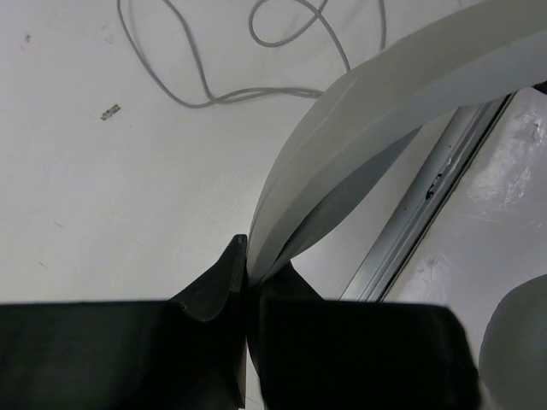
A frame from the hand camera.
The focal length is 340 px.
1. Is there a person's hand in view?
No
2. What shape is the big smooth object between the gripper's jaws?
A curved arc
3. depth of the spot at (75, 101)
In centimeters, please.
45.8 centimeters.
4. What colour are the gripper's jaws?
Black
5. From this vantage point, how far off is the spot at (410, 232) (centimeters)?
39.5 centimeters.
